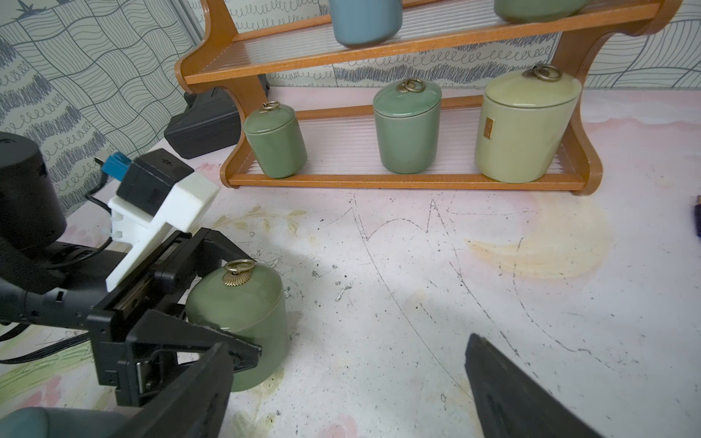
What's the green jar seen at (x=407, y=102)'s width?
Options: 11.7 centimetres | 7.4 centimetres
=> 7.4 centimetres
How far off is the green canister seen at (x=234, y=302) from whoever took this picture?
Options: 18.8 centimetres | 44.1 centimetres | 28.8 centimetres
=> 18.8 centimetres
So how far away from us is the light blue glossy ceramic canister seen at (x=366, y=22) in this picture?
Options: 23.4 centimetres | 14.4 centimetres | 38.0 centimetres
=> 23.4 centimetres
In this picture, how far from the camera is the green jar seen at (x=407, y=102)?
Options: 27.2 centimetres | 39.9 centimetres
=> 27.2 centimetres
